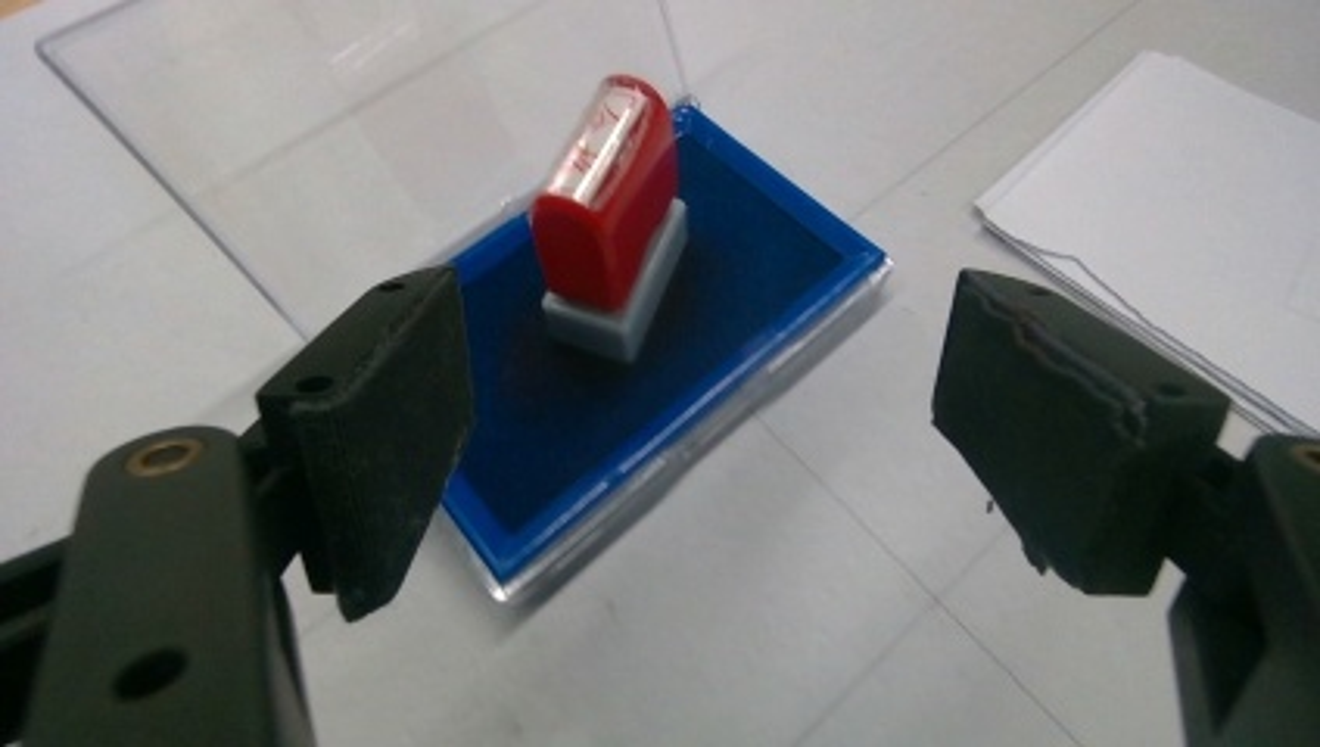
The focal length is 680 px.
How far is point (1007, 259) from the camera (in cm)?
20.4
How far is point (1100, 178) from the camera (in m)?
0.211
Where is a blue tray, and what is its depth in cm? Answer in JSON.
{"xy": [593, 427], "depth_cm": 16.9}
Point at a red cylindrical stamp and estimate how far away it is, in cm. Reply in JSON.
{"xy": [602, 203], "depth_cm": 14.4}
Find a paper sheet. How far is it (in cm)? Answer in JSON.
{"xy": [1156, 203], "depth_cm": 20.5}
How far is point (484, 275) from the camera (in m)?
0.191
